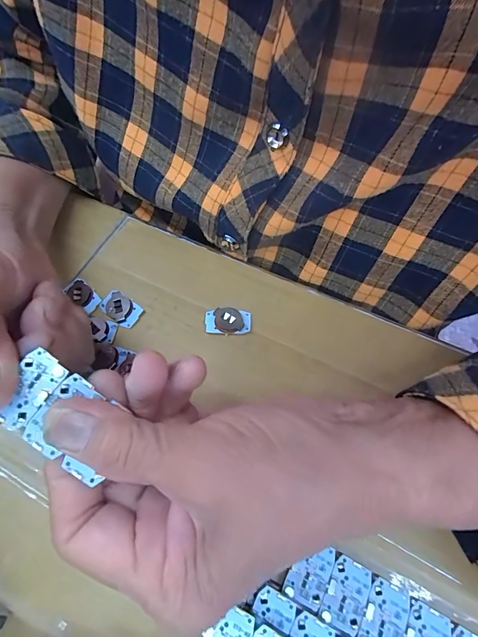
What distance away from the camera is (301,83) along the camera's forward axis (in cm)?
17.1

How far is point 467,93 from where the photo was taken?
148 mm

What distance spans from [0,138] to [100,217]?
0.257 ft

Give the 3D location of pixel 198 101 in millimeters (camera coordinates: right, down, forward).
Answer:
(-24, -127, 212)

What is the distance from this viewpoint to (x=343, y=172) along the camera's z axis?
192mm

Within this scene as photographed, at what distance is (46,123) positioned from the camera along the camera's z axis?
0.831 ft

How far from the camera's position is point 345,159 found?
19.4 centimetres

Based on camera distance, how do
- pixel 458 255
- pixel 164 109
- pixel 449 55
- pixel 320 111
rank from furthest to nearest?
pixel 164 109
pixel 458 255
pixel 320 111
pixel 449 55

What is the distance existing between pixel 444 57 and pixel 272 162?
92 mm

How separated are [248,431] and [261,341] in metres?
0.119

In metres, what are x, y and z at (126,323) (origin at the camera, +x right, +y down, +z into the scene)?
(-0.075, 0.003, 0.239)

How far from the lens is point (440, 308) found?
0.738ft

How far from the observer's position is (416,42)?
0.481ft

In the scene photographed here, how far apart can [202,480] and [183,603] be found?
4.2cm

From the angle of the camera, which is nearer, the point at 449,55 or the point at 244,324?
the point at 449,55

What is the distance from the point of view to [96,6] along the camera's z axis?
20.8cm

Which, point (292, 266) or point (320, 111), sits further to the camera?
point (292, 266)

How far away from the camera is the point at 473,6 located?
134 mm

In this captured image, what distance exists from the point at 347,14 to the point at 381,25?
0.014 m

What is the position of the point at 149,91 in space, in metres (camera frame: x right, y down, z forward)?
(-0.057, -0.144, 0.229)

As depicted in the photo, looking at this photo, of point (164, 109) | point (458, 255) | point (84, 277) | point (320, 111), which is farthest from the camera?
point (84, 277)

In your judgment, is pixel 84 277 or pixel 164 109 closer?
pixel 164 109

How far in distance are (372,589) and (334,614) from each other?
21mm
